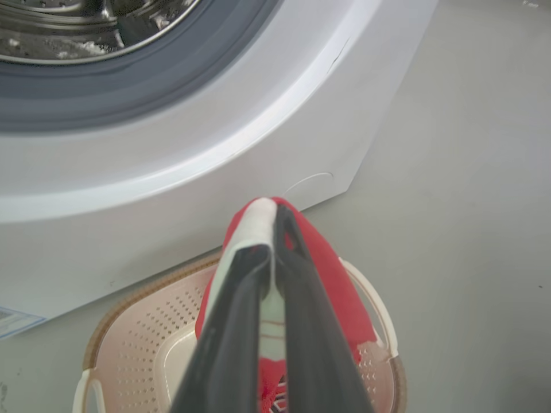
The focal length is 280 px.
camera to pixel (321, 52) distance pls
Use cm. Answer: 26.2
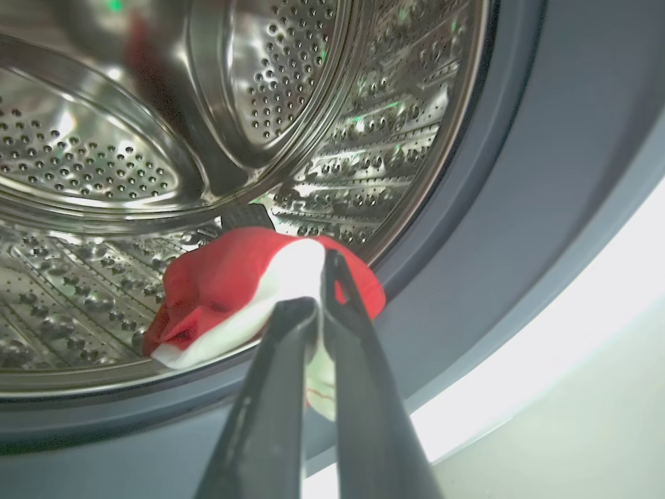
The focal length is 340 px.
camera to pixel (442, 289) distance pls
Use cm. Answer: 20.6
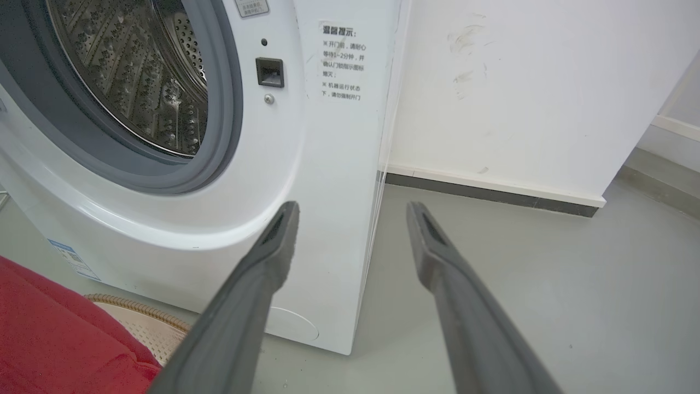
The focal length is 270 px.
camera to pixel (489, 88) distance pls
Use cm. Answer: 71.1
